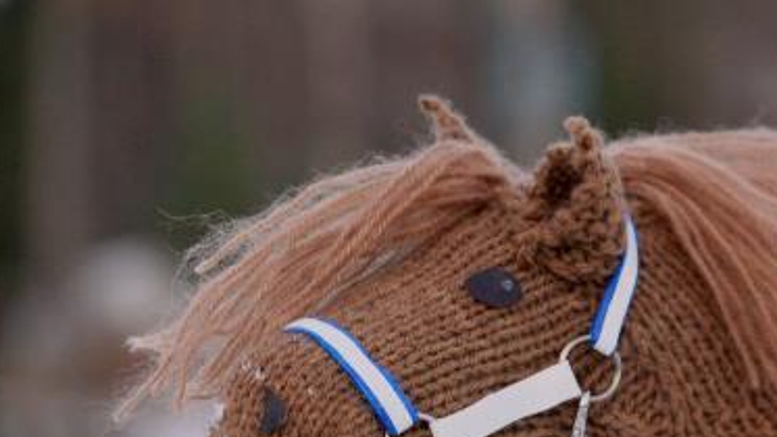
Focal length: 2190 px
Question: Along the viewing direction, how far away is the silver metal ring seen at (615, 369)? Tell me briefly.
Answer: Roughly 109.6 centimetres from the viewpoint.

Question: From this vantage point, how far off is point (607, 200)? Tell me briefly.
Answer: That's 108.4 centimetres.

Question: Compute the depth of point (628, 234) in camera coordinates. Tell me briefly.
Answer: Its depth is about 110.7 centimetres.

